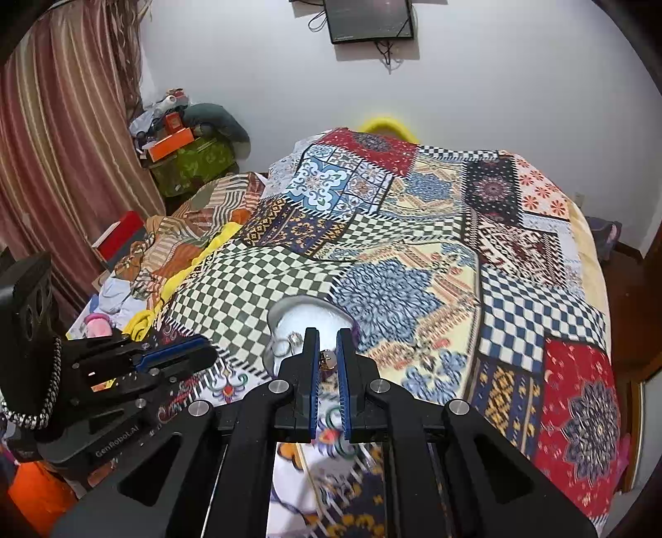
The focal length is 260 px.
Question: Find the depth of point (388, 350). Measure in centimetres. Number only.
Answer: 23.2

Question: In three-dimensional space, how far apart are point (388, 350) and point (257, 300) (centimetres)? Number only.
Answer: 18.3

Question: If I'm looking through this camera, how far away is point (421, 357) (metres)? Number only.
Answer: 0.203

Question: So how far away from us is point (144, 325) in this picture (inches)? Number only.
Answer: 20.7

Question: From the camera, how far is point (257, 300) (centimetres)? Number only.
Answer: 32.9

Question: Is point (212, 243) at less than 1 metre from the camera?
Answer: yes

